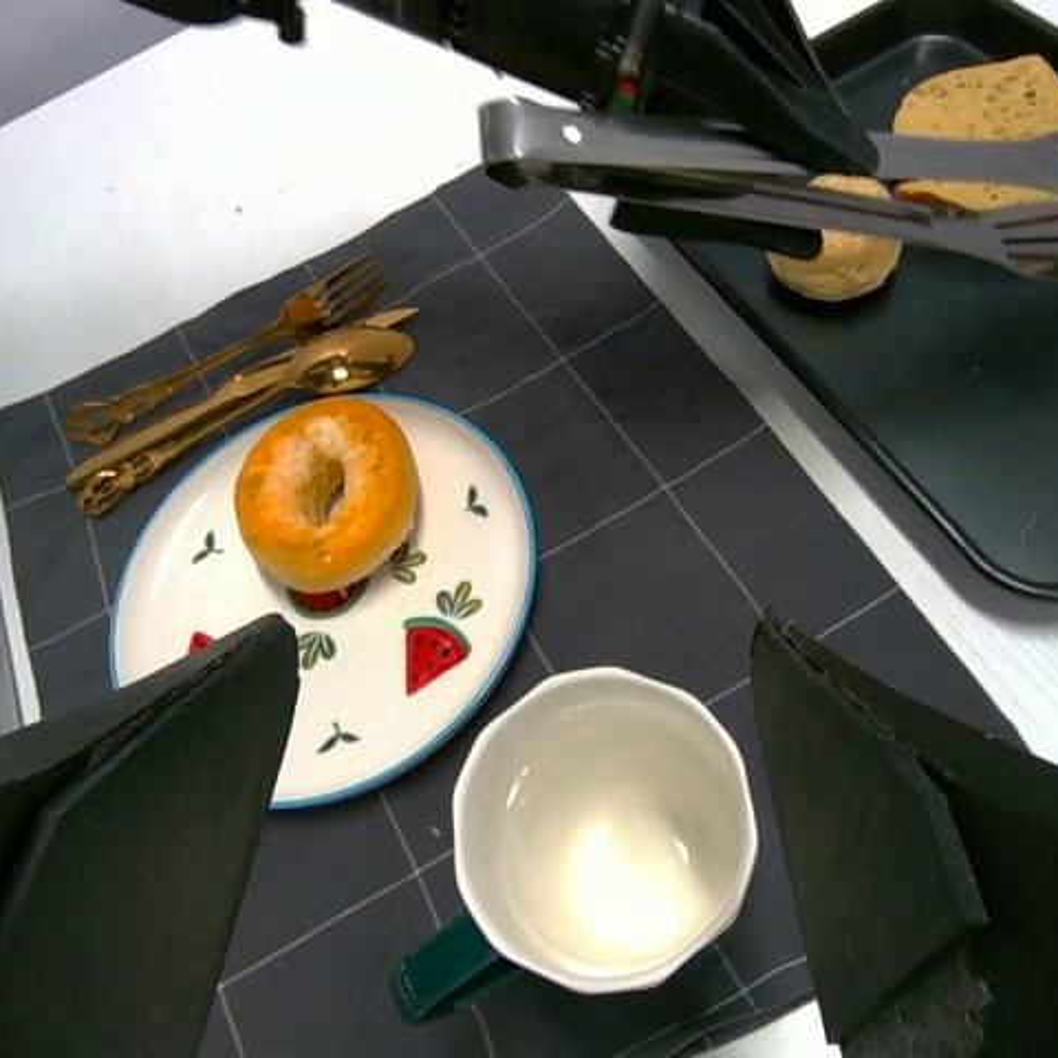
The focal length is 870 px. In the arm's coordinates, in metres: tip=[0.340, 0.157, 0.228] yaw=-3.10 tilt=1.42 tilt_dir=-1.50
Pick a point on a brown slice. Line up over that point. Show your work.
Brown slice: at (997, 100)
Spot straight below the gripper: (626, 830)
Offset right in the picture: about 0.203 m
Offset up in the picture: about 0.361 m
Picture right, in the arm's axes = (cos(yaw), sin(yaw)) = (cos(-3.10), sin(-3.10)) = (-0.999, -0.042)
Picture up, in the arm's axes = (-sin(yaw), cos(yaw)) = (0.042, -0.999)
Move = offset right * picture right + offset up * picture up = 0.203 * (-0.999, -0.042) + 0.361 * (0.042, -0.999) = (-0.188, -0.369) m
Target = tip + move = (0.340, 0.157) + (-0.188, -0.369) = (0.152, -0.212) m
Distance to move = sqrt((-0.188)^2 + (-0.369)^2) = 0.414 m
Already lined up (within 0.02 m)? 0.414 >= 0.02, so no
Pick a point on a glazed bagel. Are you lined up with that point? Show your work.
Glazed bagel: at (327, 483)
Spot straight below the gripper: (626, 830)
Offset right in the picture: about -0.138 m
Offset up in the picture: about 0.167 m
Picture right, in the arm's axes = (cos(yaw), sin(yaw)) = (cos(-3.10), sin(-3.10)) = (-0.999, -0.042)
Picture up, in the arm's axes = (-sin(yaw), cos(yaw)) = (0.042, -0.999)
Move = offset right * picture right + offset up * picture up = -0.138 * (-0.999, -0.042) + 0.167 * (0.042, -0.999) = (0.145, -0.161) m
Target = tip + move = (0.340, 0.157) + (0.145, -0.161) = (0.485, -0.004) m
Distance to move = sqrt(0.145^2 + (-0.161)^2) = 0.217 m
Lined up (within 0.02 m)? 0.217 >= 0.02, so no
